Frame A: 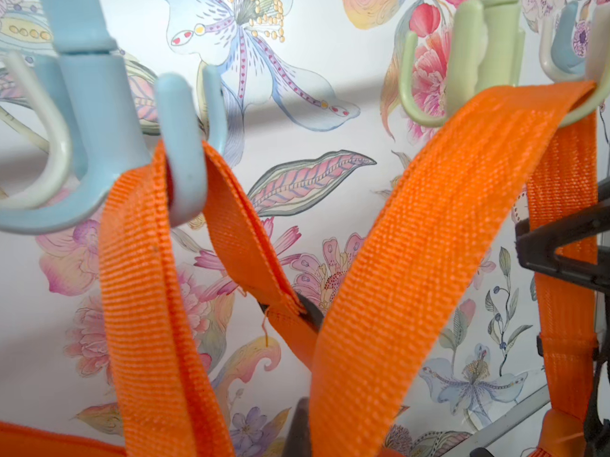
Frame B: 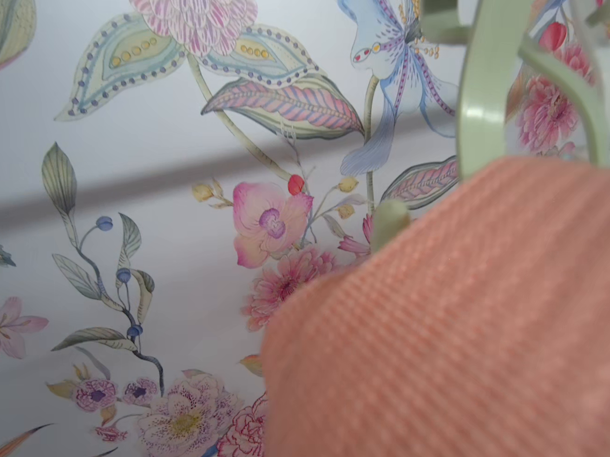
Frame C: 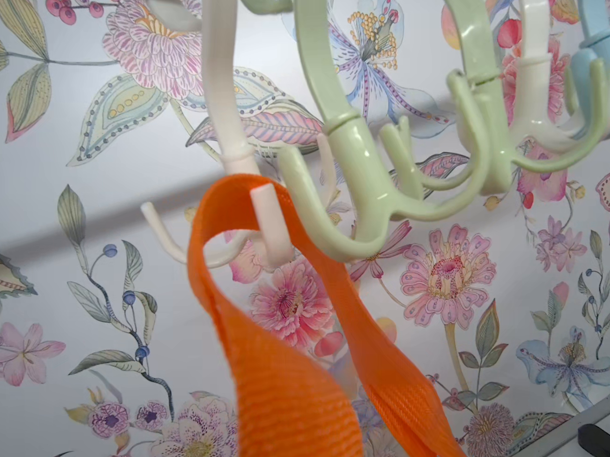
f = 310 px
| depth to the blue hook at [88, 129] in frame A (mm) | 85 |
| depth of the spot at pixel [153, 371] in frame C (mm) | 331 |
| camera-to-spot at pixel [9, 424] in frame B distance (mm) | 294 |
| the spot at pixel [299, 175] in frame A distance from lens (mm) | 324 |
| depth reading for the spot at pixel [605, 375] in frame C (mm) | 508 |
